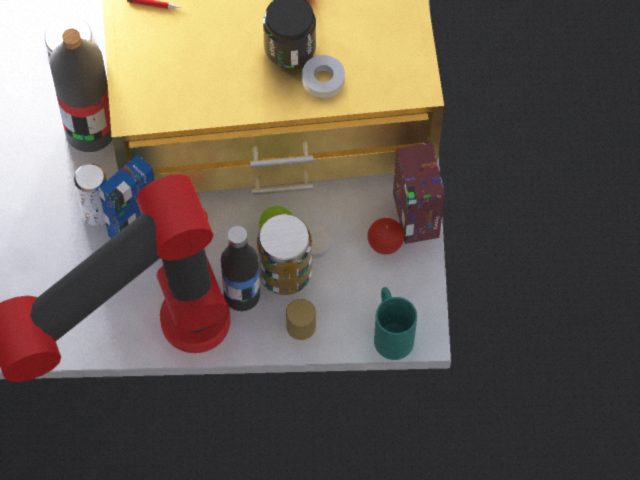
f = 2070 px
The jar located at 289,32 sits 3.27 m from the camera.
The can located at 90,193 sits 3.36 m from the camera.
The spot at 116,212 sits 3.33 m from the camera.
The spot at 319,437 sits 4.30 m from the camera.
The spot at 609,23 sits 4.73 m from the camera.
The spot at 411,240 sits 3.46 m from the camera.
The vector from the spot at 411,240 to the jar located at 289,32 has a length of 0.43 m.
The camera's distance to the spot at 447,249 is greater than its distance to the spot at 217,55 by 1.12 m.
